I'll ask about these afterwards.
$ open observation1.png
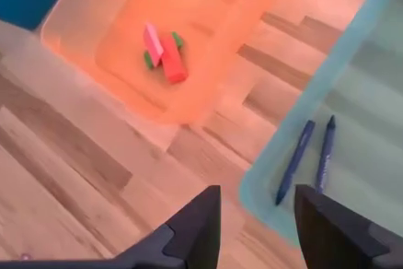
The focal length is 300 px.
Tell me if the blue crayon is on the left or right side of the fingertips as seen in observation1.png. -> right
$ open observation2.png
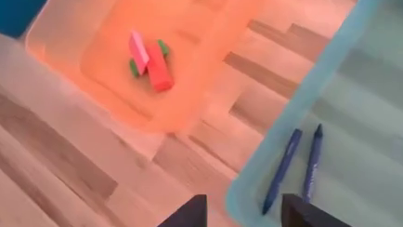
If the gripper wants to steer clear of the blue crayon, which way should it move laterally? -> left
